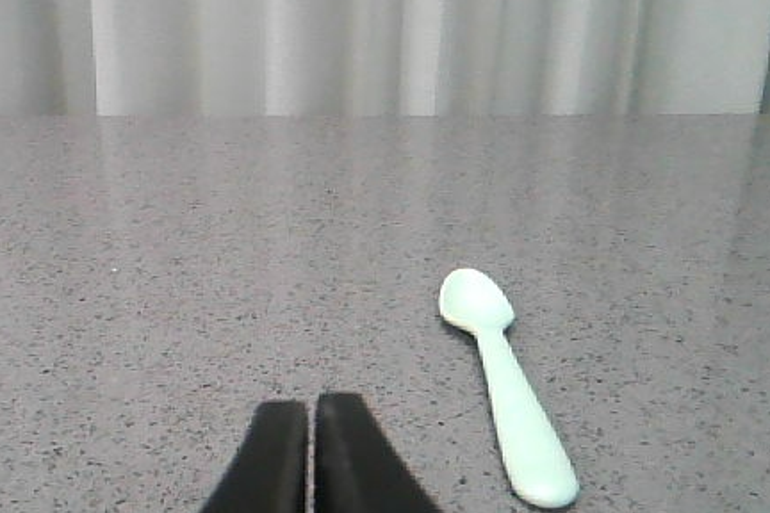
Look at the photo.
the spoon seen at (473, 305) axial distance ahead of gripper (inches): 10.1
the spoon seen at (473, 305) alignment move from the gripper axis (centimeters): right by 8.1, down by 10.4
